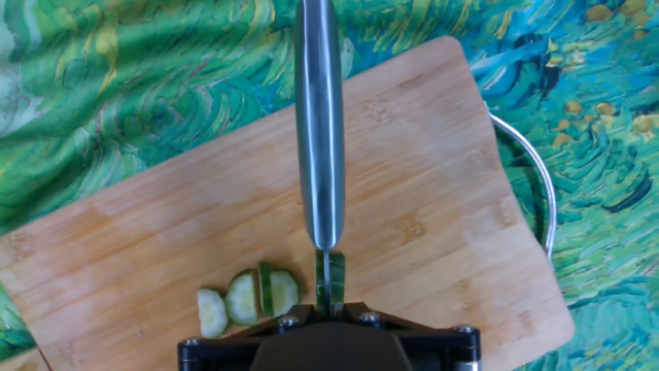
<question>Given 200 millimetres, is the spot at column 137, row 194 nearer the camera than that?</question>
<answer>No</answer>
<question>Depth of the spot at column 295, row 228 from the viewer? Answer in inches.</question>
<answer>12.4 inches</answer>
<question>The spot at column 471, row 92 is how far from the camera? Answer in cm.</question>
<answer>31.4 centimetres</answer>
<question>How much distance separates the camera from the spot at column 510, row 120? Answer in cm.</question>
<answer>33.2 centimetres</answer>
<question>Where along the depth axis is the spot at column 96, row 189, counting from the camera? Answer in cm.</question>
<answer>31.6 centimetres</answer>
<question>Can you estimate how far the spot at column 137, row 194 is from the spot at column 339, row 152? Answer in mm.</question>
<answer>197 millimetres</answer>
